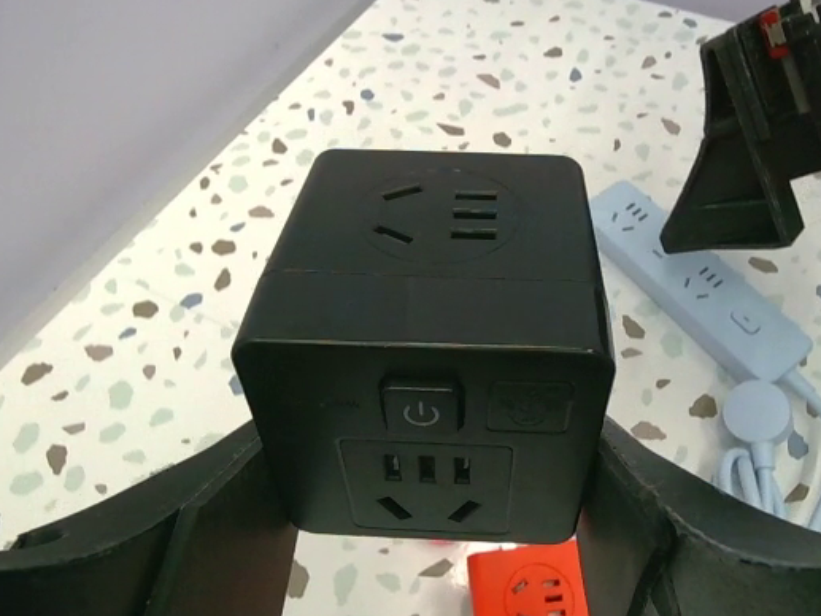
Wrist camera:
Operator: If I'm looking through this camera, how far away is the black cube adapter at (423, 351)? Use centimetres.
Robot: Approximately 9 centimetres.
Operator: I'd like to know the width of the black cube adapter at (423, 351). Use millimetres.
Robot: About 55 millimetres, judging by the image.
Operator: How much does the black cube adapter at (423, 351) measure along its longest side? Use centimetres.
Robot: Somewhere around 8 centimetres.
